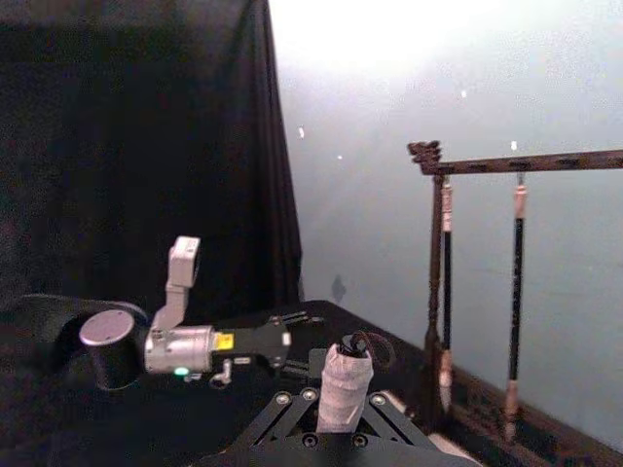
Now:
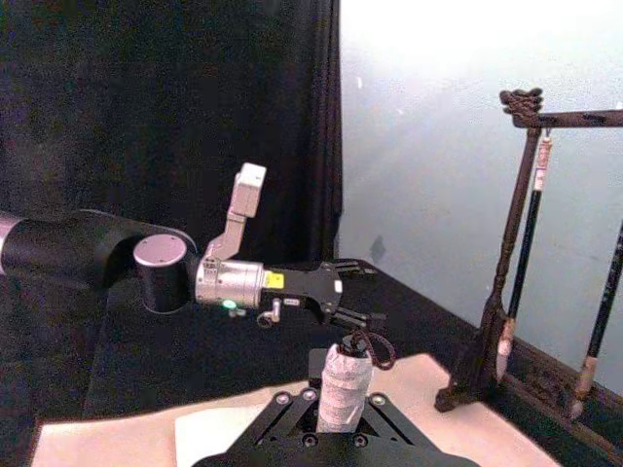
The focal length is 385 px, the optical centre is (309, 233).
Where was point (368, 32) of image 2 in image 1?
[303, 87]
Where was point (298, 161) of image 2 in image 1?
[253, 212]
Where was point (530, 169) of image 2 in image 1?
[440, 212]
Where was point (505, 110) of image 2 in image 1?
[414, 160]
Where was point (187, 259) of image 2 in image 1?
[135, 332]
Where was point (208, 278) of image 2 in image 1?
[157, 349]
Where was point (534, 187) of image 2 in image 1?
[445, 228]
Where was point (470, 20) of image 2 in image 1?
[386, 75]
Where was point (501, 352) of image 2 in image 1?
[443, 384]
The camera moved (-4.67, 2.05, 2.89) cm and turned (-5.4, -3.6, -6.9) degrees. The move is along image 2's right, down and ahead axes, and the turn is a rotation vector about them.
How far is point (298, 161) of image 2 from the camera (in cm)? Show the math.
In image 1: (253, 212)
Lens distortion: small
Without the rotation = (253, 212) rotated by (5.4, 3.6, 6.9) degrees = (282, 170)
Parallax in x = 282 - 298 = -16 px
Pixels from centre = 282 - 309 = -27 px
Depth = (focal length * move right - pixels from centre * move ahead) / parallax = (385 * (-4.67) - (-27) * 2.89) / (-16) = (-1797.95 - (-78.03)) / (-16) = -1719.92 / (-16) = 107.5 cm
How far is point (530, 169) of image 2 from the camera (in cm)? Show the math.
In image 1: (440, 212)
Lens distortion: small
Without the rotation = (440, 212) rotated by (5.4, 3.6, 6.9) degrees = (473, 192)
Parallax in x = 473 - 530 = -57 px
Pixels from centre = 473 - 309 = 164 px
Depth = (focal length * move right - pixels from centre * move ahead) / parallax = (385 * (-4.67) - 164 * 2.89) / (-57) = (-1797.95 - 473.96) / (-57) = -2271.91 / (-57) = 39.9 cm
